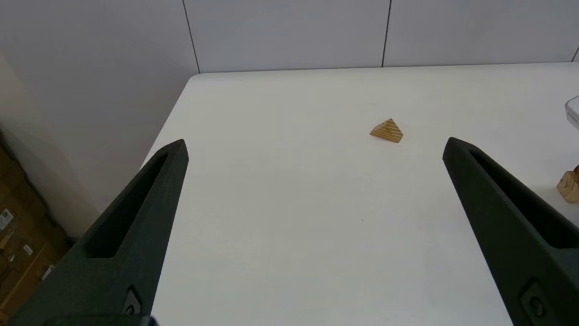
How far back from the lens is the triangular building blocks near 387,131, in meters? The camera is 0.543 m from the triangular building blocks near 387,131.
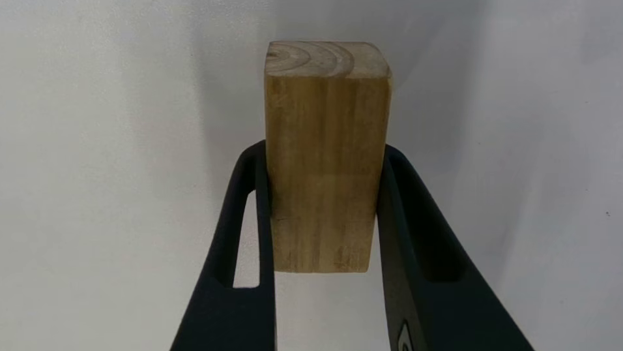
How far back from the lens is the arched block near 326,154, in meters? The camera is 0.102 m from the arched block near 326,154.
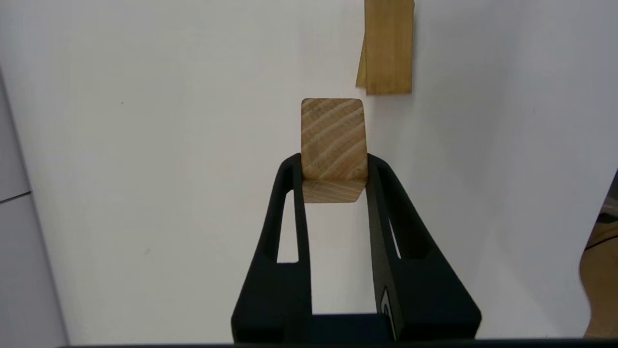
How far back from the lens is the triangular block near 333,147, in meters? The camera is 0.116 m from the triangular block near 333,147.
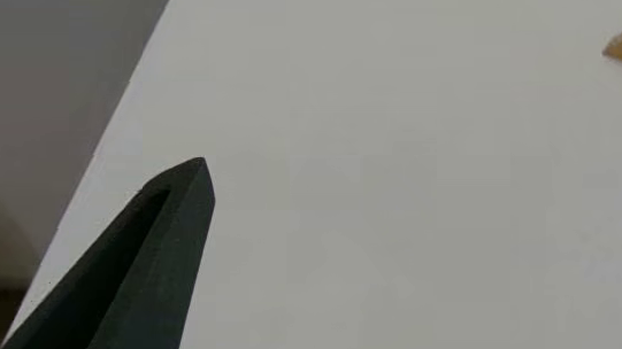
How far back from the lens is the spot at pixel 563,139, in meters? The camera is 0.462 m from the spot at pixel 563,139.
